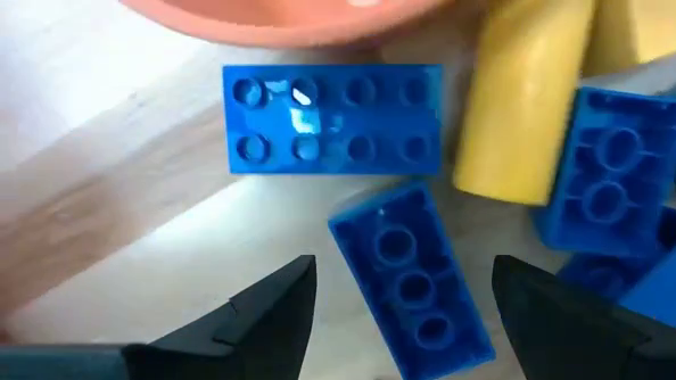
wrist-cam TCP alignment to the yellow block at 518,114: right 0.030 m / up 0.045 m
wrist-cam TCP alignment to the studded blue block at 330,120: left 0.021 m / up 0.043 m
tool tip to the studded blue block at 330,120 along axis: 0.010 m
